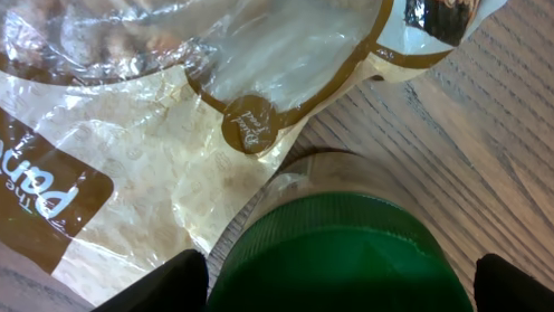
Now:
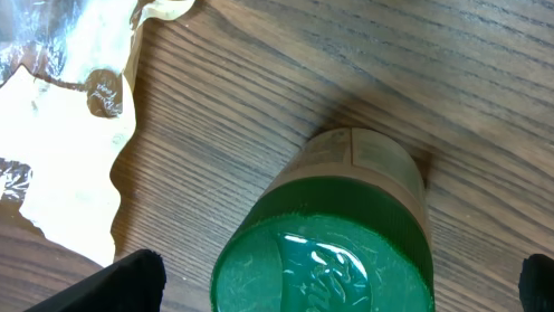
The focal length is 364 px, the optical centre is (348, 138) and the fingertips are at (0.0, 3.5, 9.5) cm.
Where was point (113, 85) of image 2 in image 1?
[265, 119]
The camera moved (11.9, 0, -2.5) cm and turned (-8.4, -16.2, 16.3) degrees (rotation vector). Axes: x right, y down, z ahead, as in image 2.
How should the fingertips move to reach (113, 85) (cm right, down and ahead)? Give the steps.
Match in image 1: (265, 119)
Lens distortion: small
Without the rotation = (265, 119) rotated by (8.4, 16.2, -16.3) degrees = (358, 76)
Shift in x = 358 − 113 = 245 px
Pixels from centre = 358 − 348 = 10 px
Depth = (focal length × move right − pixels from centre × move ahead) / shift = (364 × 11.9 − 10 × (-2.5)) / 245 = (4331.6 − (-25)) / 245 = 4356.6 / 245 = 17.8 cm
Right of the camera = (x − centre x) × depth / focal length = (113 − 348) × 17.8 / 364 = -11.5 cm
Down from the camera = (y − centre y) × depth / focal length = (85 − 138) × 17.8 / 364 = -2.6 cm
Offset = (right, down, depth) − fingertips = (-11.5, -2.6, 17.8) − (0.0, 3.5, 9.5) = (-11.5, -6.1, 8.3) cm
Would closing now pinch that exact spot? no
